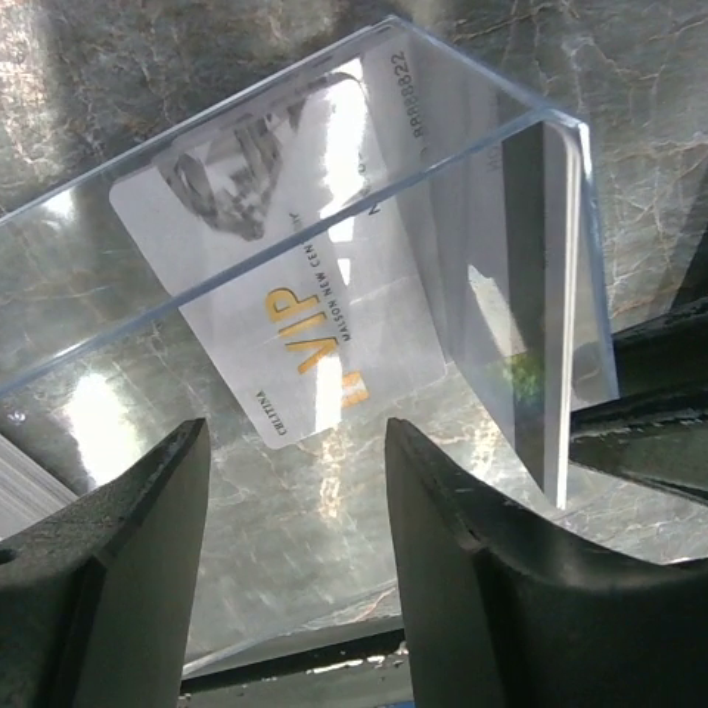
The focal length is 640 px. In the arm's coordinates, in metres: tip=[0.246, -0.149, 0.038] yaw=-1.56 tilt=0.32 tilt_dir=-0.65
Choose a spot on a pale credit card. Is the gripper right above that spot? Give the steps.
Pale credit card: at (314, 328)
Spot straight below the gripper: (275, 361)
Gap right in the picture ≈ 0.010 m
Gap up in the picture ≈ 0.011 m
Picture right, in the arm's axes = (cos(yaw), sin(yaw)) = (cos(-1.56), sin(-1.56)) = (0.011, -1.000)
Picture up, in the arm's axes = (-sin(yaw), cos(yaw)) = (1.000, 0.011)
Move = gap right × picture right + gap up × picture up = 0.010 × (0.011, -1.000) + 0.011 × (1.000, 0.011) = (0.011, -0.010) m
Target = tip + move = (0.246, -0.149) + (0.011, -0.010) = (0.257, -0.159) m
Length of the move = √(0.011² + (-0.010)²) = 0.015 m
Lined up (within 0.02 m)? 0.015 < 0.02, so yes
